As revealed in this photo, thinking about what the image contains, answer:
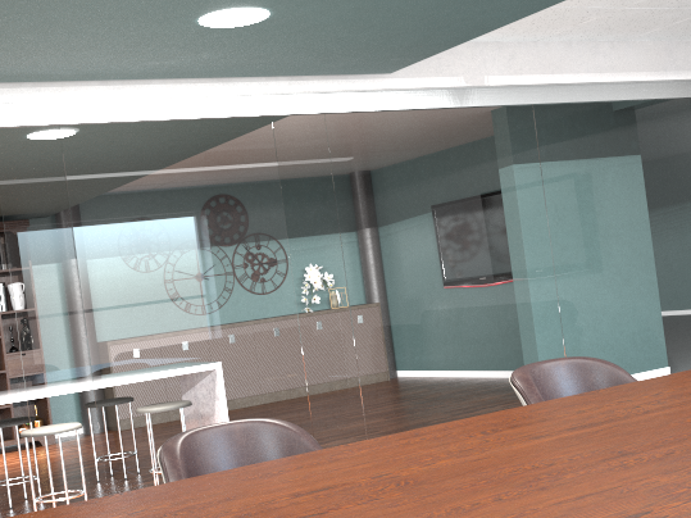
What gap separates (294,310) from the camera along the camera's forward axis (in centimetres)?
520

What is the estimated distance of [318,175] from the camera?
17.5ft

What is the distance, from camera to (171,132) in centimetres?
497

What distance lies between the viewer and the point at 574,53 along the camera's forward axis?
239 inches

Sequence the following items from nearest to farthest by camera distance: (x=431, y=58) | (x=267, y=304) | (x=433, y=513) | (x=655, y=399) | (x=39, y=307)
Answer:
(x=433, y=513) → (x=655, y=399) → (x=39, y=307) → (x=267, y=304) → (x=431, y=58)

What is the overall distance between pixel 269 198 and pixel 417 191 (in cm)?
81

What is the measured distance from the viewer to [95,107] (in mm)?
4790

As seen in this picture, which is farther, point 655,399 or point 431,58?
point 431,58

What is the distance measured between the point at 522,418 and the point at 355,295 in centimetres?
275

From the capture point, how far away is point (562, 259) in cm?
603

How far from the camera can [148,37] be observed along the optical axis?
407cm

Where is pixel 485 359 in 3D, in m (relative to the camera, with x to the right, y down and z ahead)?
(0.71, 0.51, 5.72)

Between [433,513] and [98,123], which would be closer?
[433,513]

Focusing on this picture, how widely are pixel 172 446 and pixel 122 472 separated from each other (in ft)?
6.92

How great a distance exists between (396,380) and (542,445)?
322 cm

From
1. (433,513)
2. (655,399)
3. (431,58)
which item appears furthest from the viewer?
(431,58)

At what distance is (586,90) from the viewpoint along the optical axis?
6.19m

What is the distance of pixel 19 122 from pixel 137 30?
94cm

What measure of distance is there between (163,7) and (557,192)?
9.70ft

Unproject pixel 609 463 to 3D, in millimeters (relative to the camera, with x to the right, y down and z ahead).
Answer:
(458, 354, 1961)

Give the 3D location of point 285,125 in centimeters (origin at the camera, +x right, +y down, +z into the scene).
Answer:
(-28, -62, 526)

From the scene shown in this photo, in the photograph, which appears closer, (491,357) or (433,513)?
(433,513)

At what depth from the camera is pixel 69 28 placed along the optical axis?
3803mm
